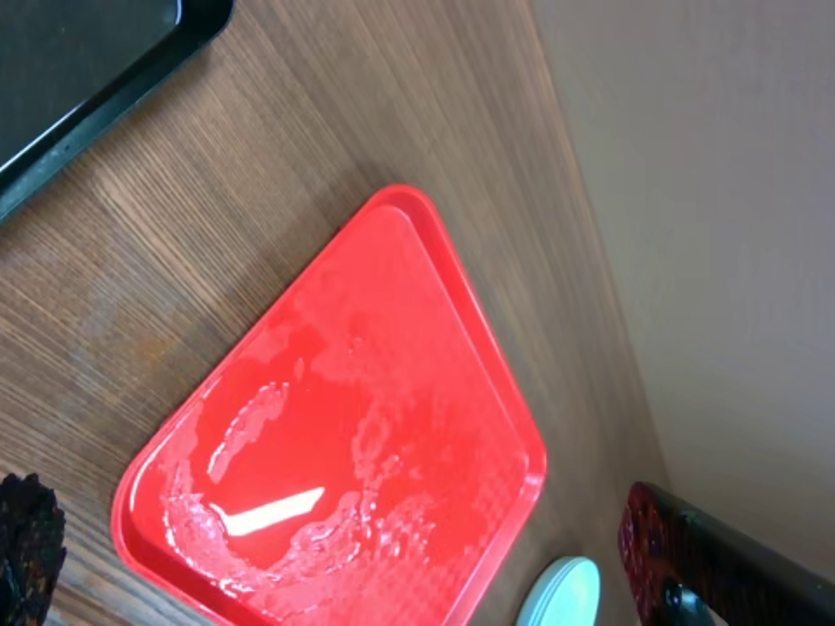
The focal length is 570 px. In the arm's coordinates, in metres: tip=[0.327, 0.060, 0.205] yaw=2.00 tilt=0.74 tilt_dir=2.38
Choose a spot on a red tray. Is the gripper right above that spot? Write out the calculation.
Red tray: pixel (329, 487)
Spot straight below the gripper: (30, 313)
Gap right in the image: about 0.180 m
Gap up in the image: about -0.150 m
Image right, in the arm's axes = (cos(yaw), sin(yaw)) = (cos(2.00), sin(2.00)) = (-0.416, 0.909)
Image up, in the arm's axes = (-sin(yaw), cos(yaw)) = (-0.909, -0.416)
Move = gap right * image right + gap up * image up = 0.180 * (-0.416, 0.909) + (-0.150) * (-0.909, -0.416) = (0.061, 0.226) m
Goal = tip + move = (0.327, 0.060) + (0.061, 0.226) = (0.388, 0.286) m
Distance to move = sqrt(0.061^2 + 0.226^2) = 0.234 m
Lined up (within 0.02 m)? 0.234 >= 0.02, so no
